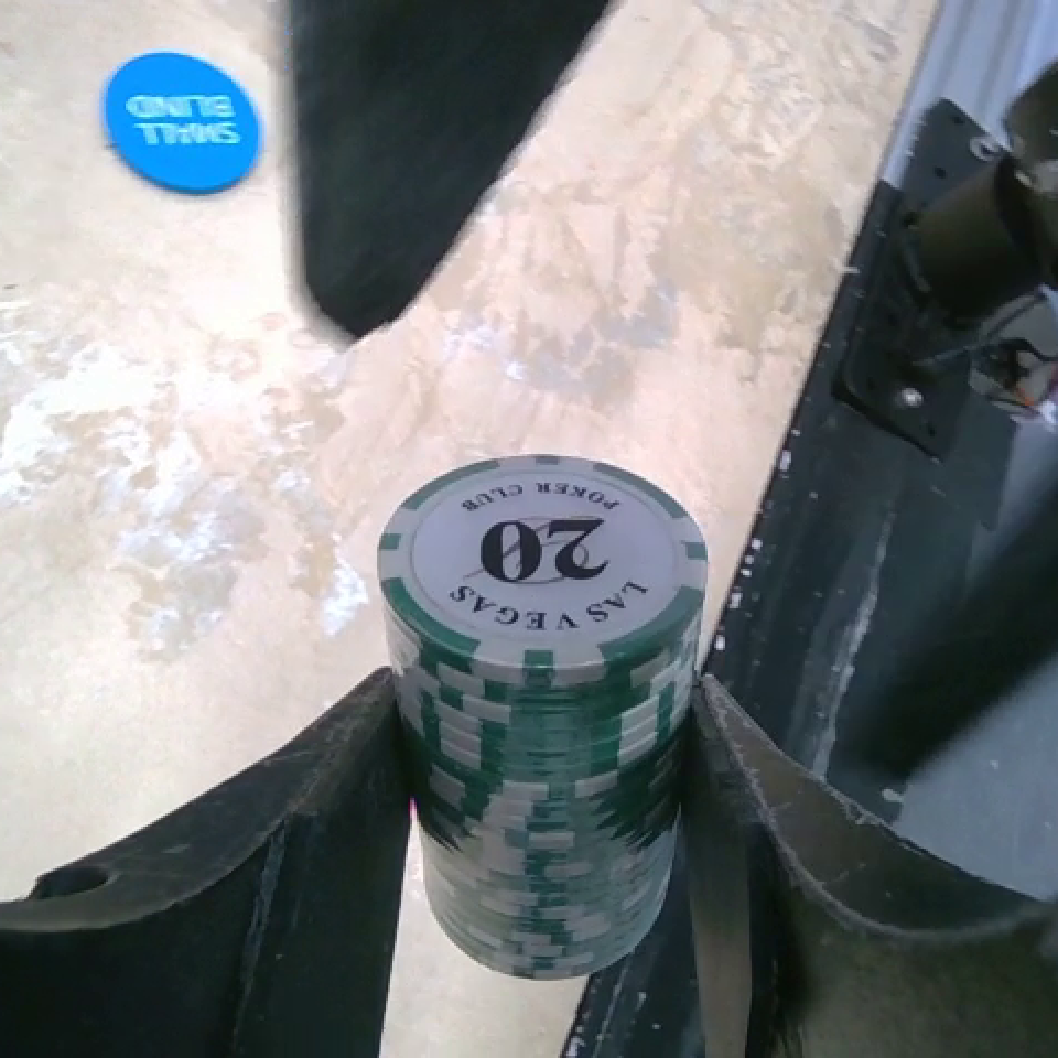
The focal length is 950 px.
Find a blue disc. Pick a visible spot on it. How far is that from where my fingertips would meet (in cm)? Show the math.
Where the fingertips would meet: pixel (547, 693), depth: about 14.8 cm
Blue disc: pixel (177, 109), depth: about 32.2 cm
Forward = object depth - fingertip depth = 32.2 - 14.8 = 17.4 cm
Right of the fingertips: about -13.6 cm
Down from the fingertips: about -17.1 cm
Distance = sqrt(forward^2 + right^2 + down^2) = sqrt(17.4^2 + (-13.6)^2 + (-17.1)^2) = 27.9 cm
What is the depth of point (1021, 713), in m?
0.457
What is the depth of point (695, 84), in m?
0.442
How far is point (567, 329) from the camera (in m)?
0.385
